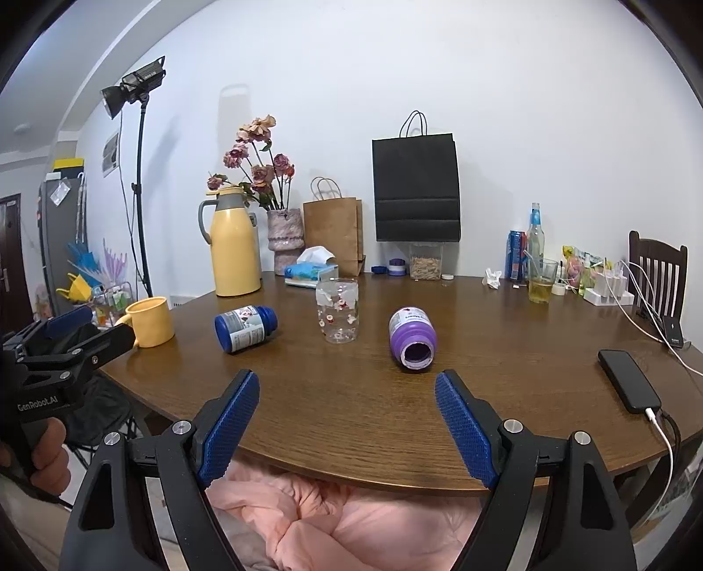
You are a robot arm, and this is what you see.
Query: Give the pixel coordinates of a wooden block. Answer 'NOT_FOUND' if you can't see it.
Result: NOT_FOUND
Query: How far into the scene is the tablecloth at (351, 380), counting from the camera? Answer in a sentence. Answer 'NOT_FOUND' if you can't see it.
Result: NOT_FOUND
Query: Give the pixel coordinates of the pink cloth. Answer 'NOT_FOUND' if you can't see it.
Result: (343, 523)
